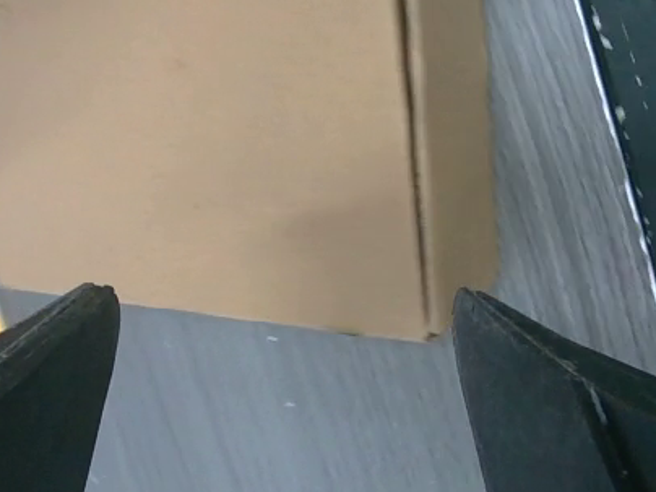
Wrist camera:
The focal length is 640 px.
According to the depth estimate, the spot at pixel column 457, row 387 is 10.6 inches from the camera.
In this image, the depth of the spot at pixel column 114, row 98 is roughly 9.6 inches.
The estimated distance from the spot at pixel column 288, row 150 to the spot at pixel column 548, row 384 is 5.1 inches.
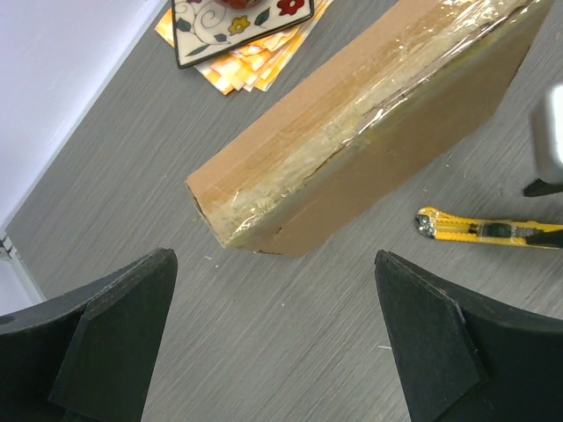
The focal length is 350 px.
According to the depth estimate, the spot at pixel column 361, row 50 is 8.8 inches from the camera.
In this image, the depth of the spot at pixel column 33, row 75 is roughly 21.0 inches.
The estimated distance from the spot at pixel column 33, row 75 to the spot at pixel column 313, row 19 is 17.3 inches.
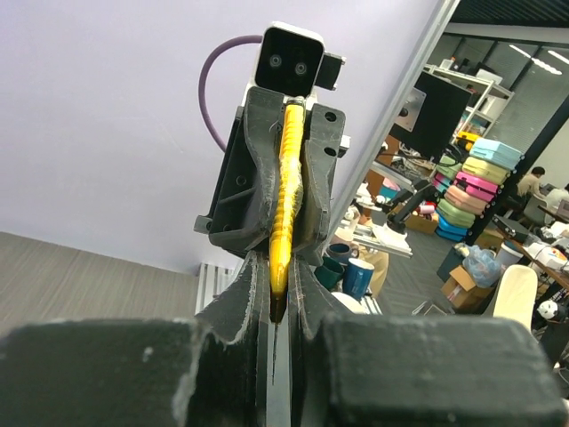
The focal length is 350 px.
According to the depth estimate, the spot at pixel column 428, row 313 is 108.0 inches from the camera.
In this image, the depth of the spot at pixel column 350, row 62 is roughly 29.8 inches.
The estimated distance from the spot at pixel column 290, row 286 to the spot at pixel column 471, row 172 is 186.0 inches.
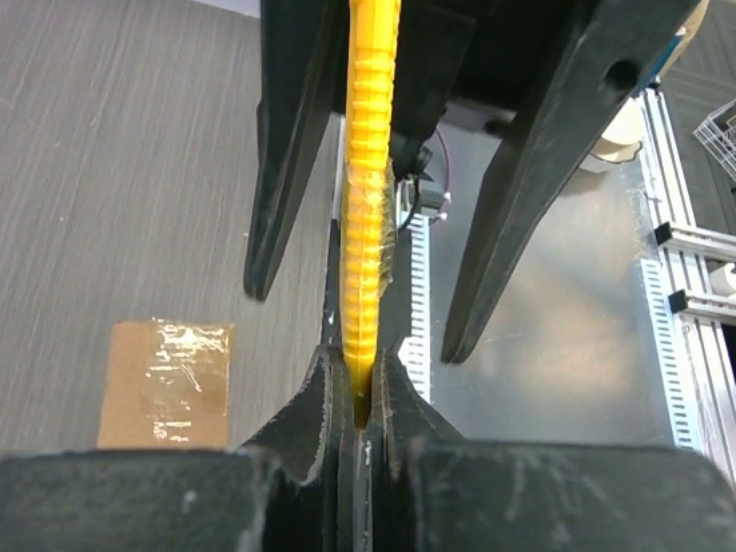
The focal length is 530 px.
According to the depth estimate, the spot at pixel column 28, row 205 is 21.9 inches from the camera.
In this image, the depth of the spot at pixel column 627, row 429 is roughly 25.5 inches.
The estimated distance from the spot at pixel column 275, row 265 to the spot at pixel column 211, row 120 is 22.8 inches.
